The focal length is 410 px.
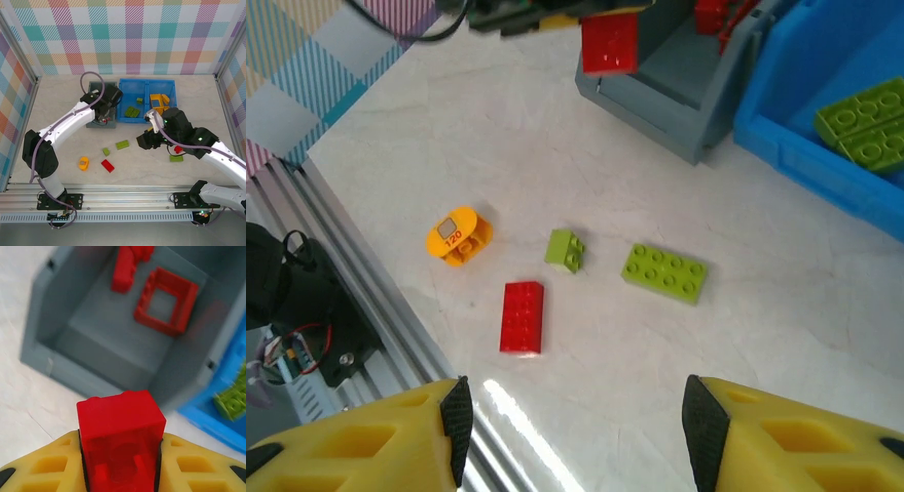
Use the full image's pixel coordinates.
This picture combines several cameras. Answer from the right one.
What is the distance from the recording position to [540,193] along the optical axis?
1.386ft

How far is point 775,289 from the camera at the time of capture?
1.024 feet

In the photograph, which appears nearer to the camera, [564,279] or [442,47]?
[564,279]

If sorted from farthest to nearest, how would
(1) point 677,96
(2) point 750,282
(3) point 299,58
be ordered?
1. (3) point 299,58
2. (1) point 677,96
3. (2) point 750,282

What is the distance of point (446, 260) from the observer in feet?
1.365

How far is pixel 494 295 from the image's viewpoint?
0.396 m

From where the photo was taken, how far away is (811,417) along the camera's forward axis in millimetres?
69

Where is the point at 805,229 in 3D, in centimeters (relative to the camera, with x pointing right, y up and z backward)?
(18.8, 1.5, -32.1)

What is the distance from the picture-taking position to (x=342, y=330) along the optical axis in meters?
0.432

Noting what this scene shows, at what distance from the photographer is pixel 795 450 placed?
71 mm

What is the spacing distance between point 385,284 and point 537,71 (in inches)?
12.22

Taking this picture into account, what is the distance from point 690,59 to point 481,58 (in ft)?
0.914

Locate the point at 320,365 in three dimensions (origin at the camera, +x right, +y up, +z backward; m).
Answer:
(-0.267, -0.126, -0.426)

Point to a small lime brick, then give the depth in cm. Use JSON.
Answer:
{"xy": [564, 250], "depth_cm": 35.2}

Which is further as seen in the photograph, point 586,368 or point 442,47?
point 442,47

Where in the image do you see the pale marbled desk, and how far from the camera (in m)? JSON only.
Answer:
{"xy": [556, 133], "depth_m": 0.445}

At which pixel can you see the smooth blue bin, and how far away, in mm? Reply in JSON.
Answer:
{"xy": [802, 112], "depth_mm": 352}

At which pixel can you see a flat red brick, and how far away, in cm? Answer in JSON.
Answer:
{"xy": [521, 315], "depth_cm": 35.8}

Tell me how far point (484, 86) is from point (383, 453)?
1.708 feet

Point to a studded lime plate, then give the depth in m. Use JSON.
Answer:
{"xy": [664, 272], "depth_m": 0.328}

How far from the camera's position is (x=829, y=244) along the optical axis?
0.311 m

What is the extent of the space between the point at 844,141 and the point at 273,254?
0.507 meters
